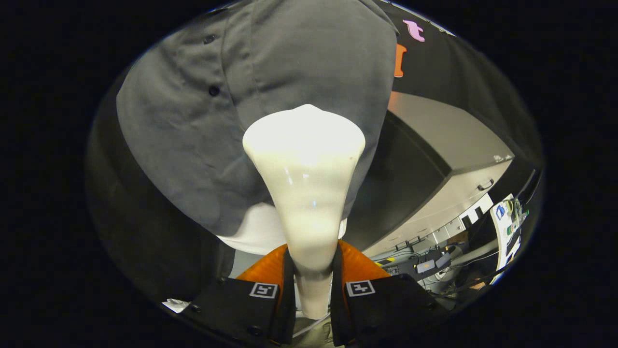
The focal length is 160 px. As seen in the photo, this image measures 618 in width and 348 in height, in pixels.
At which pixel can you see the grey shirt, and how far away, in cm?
(270, 96), 15.2 cm

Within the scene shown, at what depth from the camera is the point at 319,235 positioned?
0.350ft

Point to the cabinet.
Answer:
(453, 144)

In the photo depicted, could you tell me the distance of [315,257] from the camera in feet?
0.341

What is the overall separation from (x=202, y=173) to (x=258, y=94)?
13.8cm

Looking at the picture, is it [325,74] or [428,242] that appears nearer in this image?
[325,74]

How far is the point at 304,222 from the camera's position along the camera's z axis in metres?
0.107

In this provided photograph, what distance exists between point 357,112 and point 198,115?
200 millimetres

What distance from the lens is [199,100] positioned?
123 mm

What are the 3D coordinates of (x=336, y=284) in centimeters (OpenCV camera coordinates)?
(1.3, 6.9, 7.2)

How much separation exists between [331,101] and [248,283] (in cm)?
21.3

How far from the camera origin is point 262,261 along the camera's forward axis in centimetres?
9.8

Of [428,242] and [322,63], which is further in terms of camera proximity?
[428,242]

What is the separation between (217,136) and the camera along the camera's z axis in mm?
159

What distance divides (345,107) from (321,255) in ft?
0.616

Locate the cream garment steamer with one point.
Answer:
(304, 193)

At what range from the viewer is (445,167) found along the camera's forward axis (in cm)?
14.3

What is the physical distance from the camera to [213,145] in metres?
0.163

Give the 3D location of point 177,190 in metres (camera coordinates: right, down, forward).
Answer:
(-0.193, 0.017, 0.162)

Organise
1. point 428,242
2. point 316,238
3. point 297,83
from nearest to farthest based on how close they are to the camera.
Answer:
point 316,238 < point 297,83 < point 428,242
